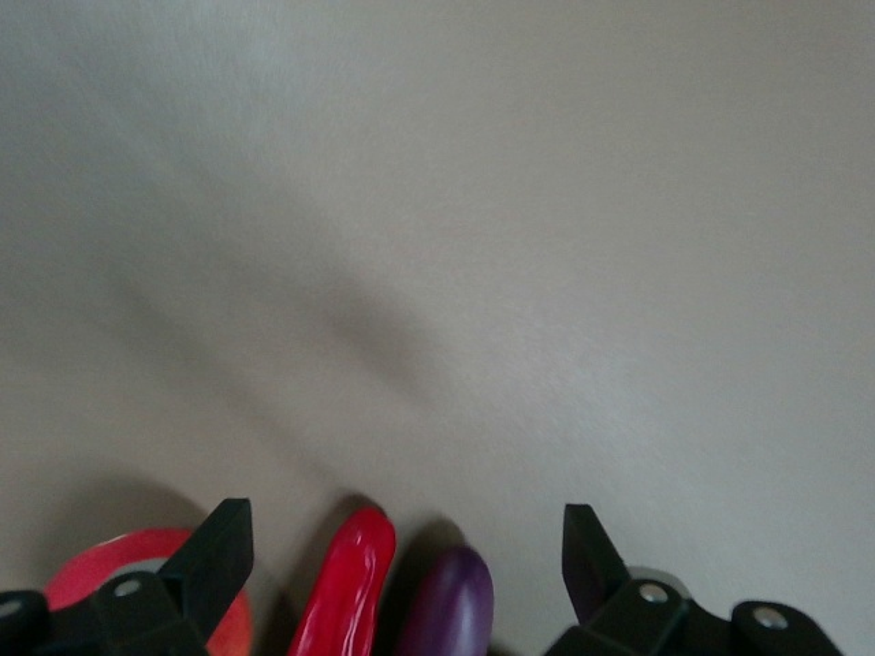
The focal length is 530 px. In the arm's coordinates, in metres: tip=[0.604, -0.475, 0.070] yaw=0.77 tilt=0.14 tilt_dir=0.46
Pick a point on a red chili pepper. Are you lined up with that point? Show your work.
Red chili pepper: pixel (338, 622)
Going straight down, the gripper lands at: (396, 452)
Offset right in the image ~ -0.026 m
Offset up in the image ~ -0.053 m
Image right, in the arm's axes = (cos(yaw), sin(yaw)) = (cos(0.77), sin(0.77)) = (0.718, 0.696)
Image up, in the arm's axes = (-sin(yaw), cos(yaw)) = (-0.696, 0.718)
Move = offset right * image right + offset up * image up = -0.026 * (0.718, 0.696) + (-0.053) * (-0.696, 0.718) = (0.018, -0.056) m
Goal = tip + move = (0.604, -0.475) + (0.018, -0.056) = (0.622, -0.531) m
Length of the move = sqrt(0.018**2 + (-0.056)**2) = 0.059 m
Lined up (within 0.02 m)? 0.059 >= 0.02, so no
